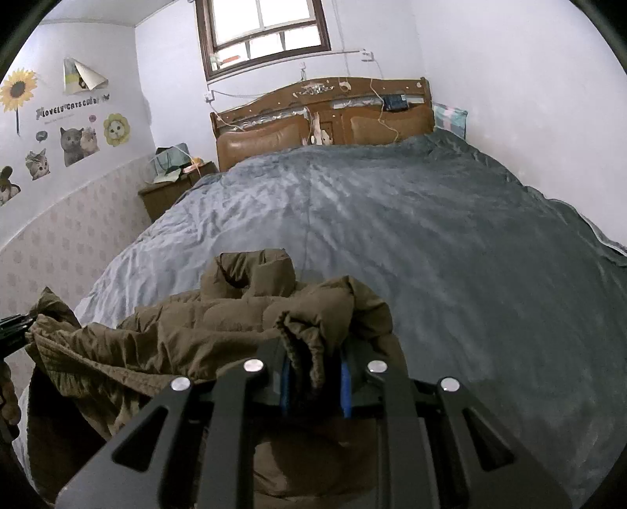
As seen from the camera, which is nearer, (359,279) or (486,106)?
(359,279)

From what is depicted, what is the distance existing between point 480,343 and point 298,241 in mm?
510

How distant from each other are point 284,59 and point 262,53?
214 mm

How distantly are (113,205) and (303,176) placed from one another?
1531 millimetres

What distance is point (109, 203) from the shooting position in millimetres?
1341

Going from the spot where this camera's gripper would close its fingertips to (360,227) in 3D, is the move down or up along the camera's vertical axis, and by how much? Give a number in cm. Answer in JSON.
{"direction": "up", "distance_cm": 12.4}

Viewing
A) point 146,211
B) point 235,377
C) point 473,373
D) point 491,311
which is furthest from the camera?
point 146,211

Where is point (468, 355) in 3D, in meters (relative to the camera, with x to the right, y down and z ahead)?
(0.237, 0.150, 0.294)

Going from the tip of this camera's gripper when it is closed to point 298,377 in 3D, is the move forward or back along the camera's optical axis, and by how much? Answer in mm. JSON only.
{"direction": "back", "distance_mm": 44}

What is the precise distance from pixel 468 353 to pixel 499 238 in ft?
1.24

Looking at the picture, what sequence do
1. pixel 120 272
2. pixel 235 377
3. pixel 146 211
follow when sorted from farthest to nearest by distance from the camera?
pixel 146 211 > pixel 120 272 > pixel 235 377

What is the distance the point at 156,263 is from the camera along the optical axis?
0.67 m

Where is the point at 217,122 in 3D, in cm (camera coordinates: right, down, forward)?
(-82.4, -115.5, 171.3)

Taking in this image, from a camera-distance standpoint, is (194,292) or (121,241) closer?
(194,292)

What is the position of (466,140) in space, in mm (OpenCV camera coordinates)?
(982, -756, 1195)

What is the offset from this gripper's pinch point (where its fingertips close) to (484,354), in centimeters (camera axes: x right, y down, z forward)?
(26.2, 11.4, 15.4)

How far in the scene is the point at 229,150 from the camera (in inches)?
68.87

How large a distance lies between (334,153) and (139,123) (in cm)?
188.1

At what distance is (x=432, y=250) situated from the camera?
52.4cm

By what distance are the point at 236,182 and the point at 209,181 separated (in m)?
0.34

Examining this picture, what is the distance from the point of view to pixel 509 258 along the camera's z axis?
16.92 inches

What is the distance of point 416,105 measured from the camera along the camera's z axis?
1525 millimetres

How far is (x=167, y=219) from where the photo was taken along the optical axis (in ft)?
3.45

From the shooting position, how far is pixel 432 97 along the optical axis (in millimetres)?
1470

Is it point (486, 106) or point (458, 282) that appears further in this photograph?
point (486, 106)

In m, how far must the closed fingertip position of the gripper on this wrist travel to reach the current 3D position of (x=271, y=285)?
0.31

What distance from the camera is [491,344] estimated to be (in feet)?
0.96
